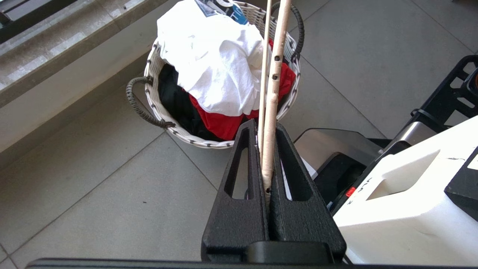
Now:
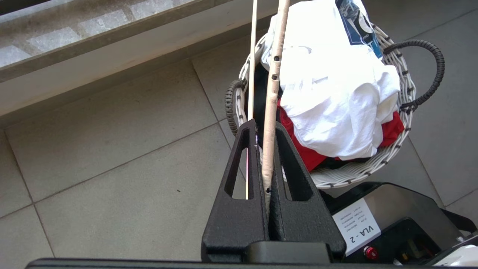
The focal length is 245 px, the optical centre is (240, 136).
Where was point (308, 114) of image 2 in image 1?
[200, 84]
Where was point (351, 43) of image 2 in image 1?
[206, 16]
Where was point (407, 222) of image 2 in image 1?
[338, 157]
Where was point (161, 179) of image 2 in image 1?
[126, 196]
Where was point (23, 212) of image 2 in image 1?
[1, 268]
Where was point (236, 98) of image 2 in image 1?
[145, 92]
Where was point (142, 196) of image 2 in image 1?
[112, 217]
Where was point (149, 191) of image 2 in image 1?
[118, 211]
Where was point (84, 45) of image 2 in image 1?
[11, 90]
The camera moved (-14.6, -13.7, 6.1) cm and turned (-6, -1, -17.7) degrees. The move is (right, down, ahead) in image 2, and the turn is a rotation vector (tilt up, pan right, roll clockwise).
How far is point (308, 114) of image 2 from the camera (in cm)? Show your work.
In image 1: (200, 84)
Lens distortion: small
Corrected for the turn = (200, 84) rotated by (6, 1, 17.7) degrees = (225, 48)
Parallax in x = 225 − 308 = -83 px
Pixels from centre = 225 − 240 = -15 px
Depth = (focal length × move right − pixels from centre × move ahead) ÷ parallax = (245 × (-14.6) − (-15) × 6.1) ÷ (-83) = (-3577 − (-91.5)) ÷ (-83) = -3485.5 ÷ (-83) = 42.0 cm
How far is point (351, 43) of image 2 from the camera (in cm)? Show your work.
In image 1: (206, 16)
Lens distortion: small
Corrected for the turn = (206, 16) rotated by (6, 1, 17.7) degrees = (253, -22)
Parallax in x = 253 − 351 = -98 px
Pixels from centre = 253 − 240 = 13 px
Depth = (focal length × move right − pixels from centre × move ahead) ÷ parallax = (245 × (-14.6) − 13 × 6.1) ÷ (-98) = (-3577 − 79.3) ÷ (-98) = -3656.3 ÷ (-98) = 37.3 cm
